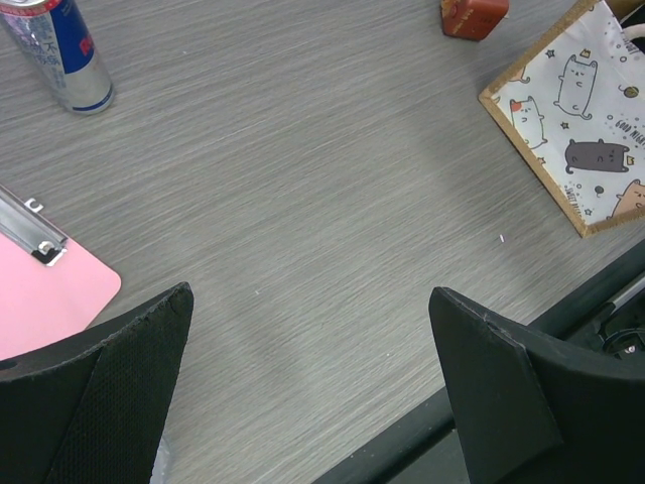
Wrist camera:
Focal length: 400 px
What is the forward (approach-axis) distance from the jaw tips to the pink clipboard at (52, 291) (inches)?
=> About 4.1in, forward only.
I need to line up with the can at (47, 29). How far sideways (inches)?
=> It's 7.5in to the left.
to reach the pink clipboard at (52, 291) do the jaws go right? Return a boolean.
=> False
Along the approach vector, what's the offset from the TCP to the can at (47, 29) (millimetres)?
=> Something like 214mm.
